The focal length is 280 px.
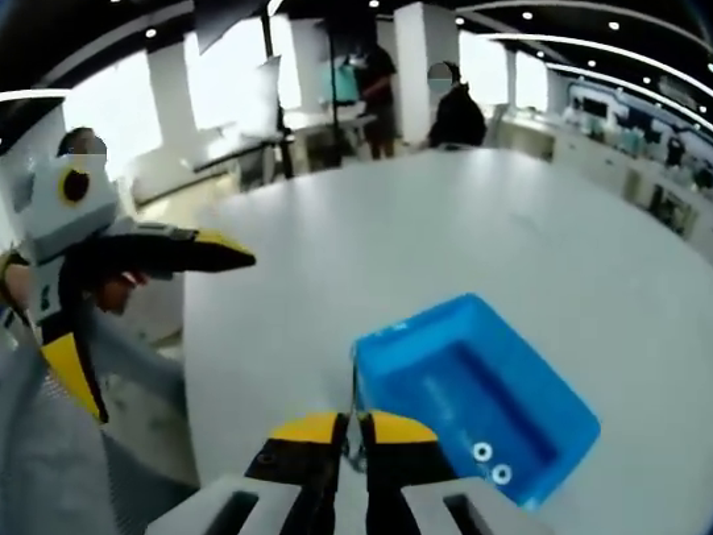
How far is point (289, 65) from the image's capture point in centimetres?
290.7

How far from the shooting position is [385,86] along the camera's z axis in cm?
193.1

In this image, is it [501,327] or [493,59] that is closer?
[501,327]

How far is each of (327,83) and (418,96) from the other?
2.04m

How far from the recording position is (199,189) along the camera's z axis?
3.12m

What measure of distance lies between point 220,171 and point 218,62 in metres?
1.56

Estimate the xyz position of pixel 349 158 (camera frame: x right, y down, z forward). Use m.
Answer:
(-0.053, -0.920, 2.234)

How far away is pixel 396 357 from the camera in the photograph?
0.23m

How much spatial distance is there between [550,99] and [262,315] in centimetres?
614.0

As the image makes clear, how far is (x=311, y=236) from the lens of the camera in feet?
1.44

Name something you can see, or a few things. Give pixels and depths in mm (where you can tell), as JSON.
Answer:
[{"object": "tweezers", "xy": [352, 380]}, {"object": "container", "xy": [480, 388], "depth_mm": 209}]

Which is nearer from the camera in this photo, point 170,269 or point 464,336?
point 170,269

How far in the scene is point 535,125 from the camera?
2328 millimetres

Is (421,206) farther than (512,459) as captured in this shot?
Yes

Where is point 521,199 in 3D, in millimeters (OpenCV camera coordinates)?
(368, -153, 533)

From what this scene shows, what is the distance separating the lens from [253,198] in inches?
24.28

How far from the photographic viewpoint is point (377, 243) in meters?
0.41

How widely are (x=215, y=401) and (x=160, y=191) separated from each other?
400.9cm
